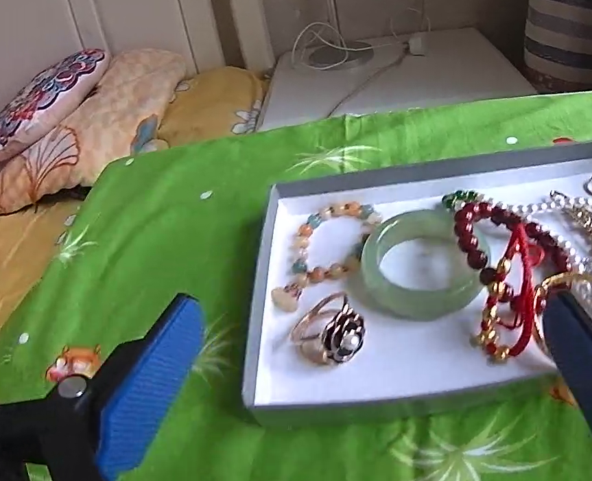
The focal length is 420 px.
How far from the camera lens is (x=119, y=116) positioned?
30.81 inches

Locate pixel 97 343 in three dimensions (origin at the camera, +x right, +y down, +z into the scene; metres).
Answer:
(-0.144, 0.076, 0.274)

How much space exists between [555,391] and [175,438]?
205 millimetres

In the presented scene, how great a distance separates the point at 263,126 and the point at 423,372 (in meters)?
0.611

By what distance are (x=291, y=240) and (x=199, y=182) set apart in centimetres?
13.7

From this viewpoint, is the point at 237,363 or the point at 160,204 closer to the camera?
the point at 237,363

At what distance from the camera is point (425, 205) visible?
29.2 cm

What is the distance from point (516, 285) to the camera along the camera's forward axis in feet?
0.747

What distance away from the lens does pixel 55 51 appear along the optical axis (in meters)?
0.987

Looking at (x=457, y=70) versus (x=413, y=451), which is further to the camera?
(x=457, y=70)

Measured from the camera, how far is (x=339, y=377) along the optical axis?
22.0cm

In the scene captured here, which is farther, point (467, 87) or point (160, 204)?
point (467, 87)

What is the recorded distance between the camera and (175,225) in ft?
1.138

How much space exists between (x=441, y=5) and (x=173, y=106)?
27.44 inches

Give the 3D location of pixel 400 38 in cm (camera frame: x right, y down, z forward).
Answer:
(24.5, -49.2, 92.6)

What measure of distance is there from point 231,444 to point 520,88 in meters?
0.745

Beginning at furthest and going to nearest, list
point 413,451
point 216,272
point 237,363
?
1. point 216,272
2. point 237,363
3. point 413,451

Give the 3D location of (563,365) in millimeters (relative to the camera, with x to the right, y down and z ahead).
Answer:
(67, 35, 91)

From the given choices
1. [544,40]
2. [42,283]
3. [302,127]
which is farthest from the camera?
[544,40]

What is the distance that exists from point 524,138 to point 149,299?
0.338 metres

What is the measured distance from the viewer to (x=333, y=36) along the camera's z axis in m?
0.917

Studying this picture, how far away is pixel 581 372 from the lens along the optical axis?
8.0 cm

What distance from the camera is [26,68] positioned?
1025 millimetres
